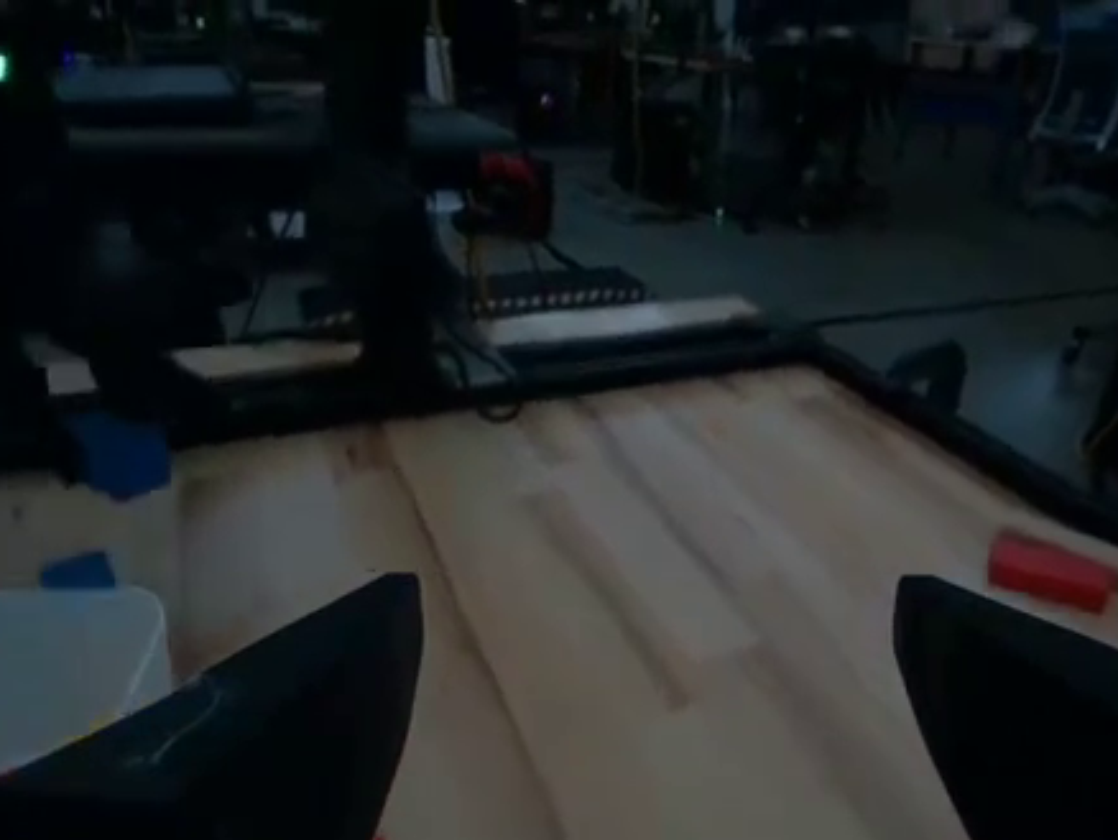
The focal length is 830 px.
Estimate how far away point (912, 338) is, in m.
3.32
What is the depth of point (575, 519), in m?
0.52
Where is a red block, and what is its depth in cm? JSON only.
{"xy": [1035, 570], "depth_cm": 46.9}
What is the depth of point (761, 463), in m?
0.59
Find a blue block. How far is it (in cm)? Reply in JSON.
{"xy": [128, 455], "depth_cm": 43.3}
